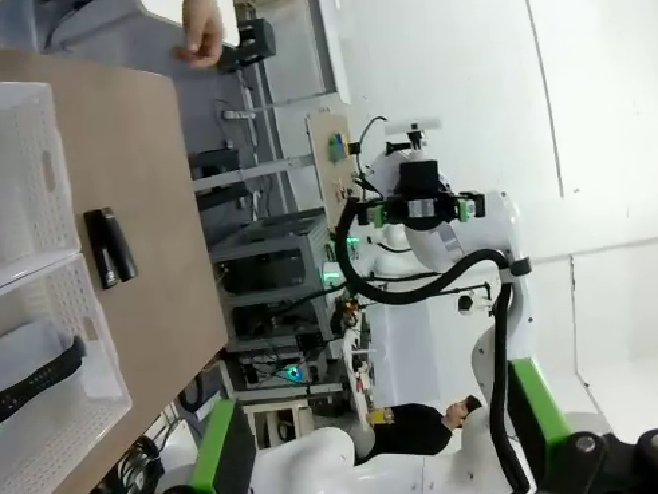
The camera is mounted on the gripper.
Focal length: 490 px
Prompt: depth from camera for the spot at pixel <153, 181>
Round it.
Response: 3 feet, roughly.

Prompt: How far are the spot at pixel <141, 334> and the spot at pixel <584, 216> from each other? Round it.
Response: Best guess: 14 feet.

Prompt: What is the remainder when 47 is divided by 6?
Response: The remainder when 47 is divided by 6 is 5.

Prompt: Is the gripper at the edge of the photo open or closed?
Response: The gripper is open.

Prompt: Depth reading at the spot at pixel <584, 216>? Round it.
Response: Around 13 feet.

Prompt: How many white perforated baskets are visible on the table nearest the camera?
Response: There are two white perforated baskets on the table.

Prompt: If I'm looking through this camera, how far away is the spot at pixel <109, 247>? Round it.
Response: Close to 2 feet.

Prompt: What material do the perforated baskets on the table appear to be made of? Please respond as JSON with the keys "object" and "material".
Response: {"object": "perforated baskets", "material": "plastic"}

